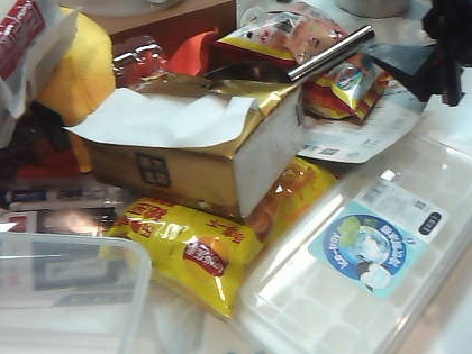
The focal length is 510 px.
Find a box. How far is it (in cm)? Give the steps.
Pixel: (334, 299)
Edges: (304, 215), (429, 302)
Apparent span = √((429 − 304)² + (302 − 215)²) = 152 px
True span ≈ 11.3 cm
Depth = focal length × true span / apparent span = 510 × 11.3 / 152 = 37.9 cm
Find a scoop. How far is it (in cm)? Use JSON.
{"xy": [254, 70], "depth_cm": 51.9}
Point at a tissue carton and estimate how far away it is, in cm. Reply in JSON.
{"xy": [224, 179], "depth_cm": 33.1}
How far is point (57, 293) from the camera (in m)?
0.392
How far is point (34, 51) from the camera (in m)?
0.366
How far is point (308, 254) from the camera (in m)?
0.380
